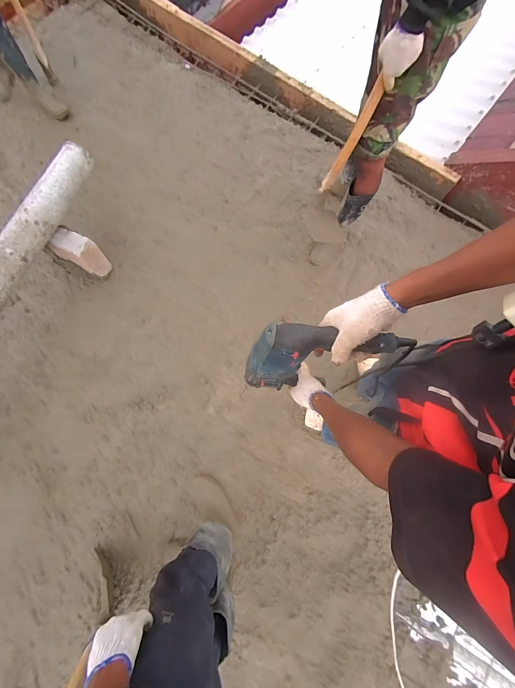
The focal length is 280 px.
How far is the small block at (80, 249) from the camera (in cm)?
134.7
